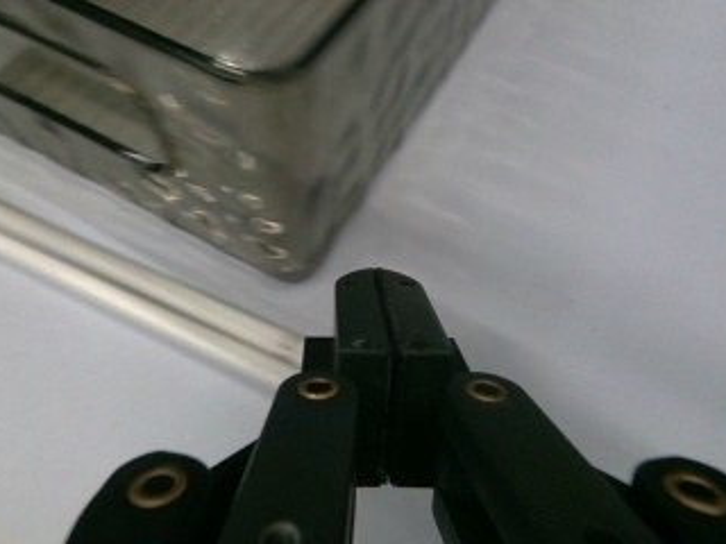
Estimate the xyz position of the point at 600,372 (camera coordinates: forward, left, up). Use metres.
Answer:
(0.138, -0.064, -0.027)

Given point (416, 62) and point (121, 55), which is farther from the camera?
point (416, 62)

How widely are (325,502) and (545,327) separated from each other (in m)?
0.108

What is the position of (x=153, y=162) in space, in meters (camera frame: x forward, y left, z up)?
(0.122, 0.054, 0.028)

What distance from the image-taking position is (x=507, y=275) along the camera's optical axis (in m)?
0.150

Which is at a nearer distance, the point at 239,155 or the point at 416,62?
the point at 239,155

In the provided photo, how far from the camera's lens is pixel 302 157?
4.08 inches

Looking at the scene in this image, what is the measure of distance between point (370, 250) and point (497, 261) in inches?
1.50

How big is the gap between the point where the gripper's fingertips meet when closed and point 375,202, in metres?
0.055

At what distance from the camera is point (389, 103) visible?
136 millimetres

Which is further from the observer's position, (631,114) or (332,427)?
(631,114)

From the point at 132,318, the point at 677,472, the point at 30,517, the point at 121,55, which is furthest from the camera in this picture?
the point at 132,318

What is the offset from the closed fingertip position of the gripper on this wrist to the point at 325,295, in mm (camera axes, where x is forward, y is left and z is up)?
(31, 11, 0)

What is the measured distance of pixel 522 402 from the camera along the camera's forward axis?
0.069 metres

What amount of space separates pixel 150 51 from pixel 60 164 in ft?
0.322

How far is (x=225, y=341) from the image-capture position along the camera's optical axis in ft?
0.442

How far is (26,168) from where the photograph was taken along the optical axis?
15.8cm

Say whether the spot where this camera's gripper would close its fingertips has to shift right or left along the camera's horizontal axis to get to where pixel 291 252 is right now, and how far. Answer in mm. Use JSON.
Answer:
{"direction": "left", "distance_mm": 19}

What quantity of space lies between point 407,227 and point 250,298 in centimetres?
5.3

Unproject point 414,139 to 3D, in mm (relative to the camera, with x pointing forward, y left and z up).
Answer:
(171, -17, 46)

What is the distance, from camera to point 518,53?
0.626ft

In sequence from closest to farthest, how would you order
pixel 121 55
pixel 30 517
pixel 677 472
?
1. pixel 677 472
2. pixel 121 55
3. pixel 30 517

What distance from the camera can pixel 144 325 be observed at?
0.136 meters

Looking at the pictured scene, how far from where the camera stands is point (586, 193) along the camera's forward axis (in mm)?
164

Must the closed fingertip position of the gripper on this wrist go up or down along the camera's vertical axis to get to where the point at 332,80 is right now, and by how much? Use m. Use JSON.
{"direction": "up", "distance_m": 0.044}

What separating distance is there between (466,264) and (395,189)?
33 millimetres

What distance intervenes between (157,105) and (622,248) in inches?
5.37
